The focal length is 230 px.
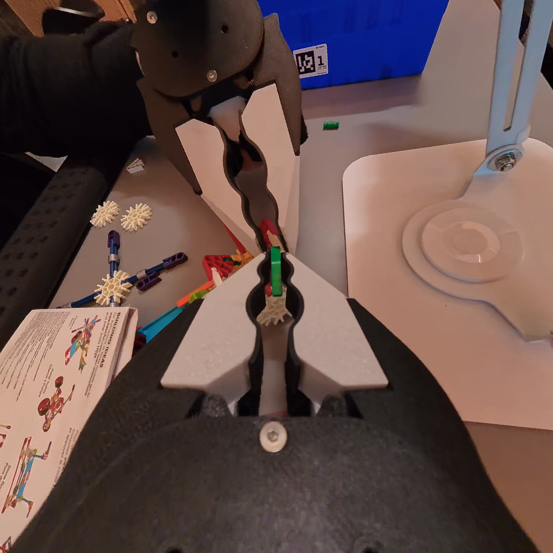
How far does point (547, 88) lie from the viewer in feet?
0.735

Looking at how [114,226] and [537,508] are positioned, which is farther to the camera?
[114,226]

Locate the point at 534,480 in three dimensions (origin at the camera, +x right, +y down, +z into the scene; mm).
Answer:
(132, 104, 118)

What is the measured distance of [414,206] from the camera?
0.656ft

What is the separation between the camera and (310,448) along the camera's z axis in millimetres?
48

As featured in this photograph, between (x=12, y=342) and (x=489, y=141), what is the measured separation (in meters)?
0.435

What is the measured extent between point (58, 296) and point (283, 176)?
10.98 inches

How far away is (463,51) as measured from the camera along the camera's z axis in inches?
10.87

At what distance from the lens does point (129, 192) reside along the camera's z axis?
1.007 feet

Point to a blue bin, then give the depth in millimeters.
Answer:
(359, 36), 254 millimeters

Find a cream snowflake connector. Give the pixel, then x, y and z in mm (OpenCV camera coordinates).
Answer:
(274, 314), at (-2, 30, 184)

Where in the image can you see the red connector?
[266, 230]

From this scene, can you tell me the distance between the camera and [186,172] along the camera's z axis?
0.147m

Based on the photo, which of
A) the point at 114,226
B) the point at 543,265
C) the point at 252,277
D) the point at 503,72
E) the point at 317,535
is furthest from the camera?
the point at 114,226

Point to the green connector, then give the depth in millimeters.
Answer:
(276, 270), 132 millimeters

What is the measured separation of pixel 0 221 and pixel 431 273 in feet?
1.610

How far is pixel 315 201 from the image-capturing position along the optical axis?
231mm

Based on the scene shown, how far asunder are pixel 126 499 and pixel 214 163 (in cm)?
15.1

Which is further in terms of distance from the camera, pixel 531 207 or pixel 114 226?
pixel 114 226

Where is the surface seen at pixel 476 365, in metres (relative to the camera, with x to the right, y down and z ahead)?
(0.122, 0.055, 0.142)

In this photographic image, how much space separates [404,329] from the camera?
0.160 m
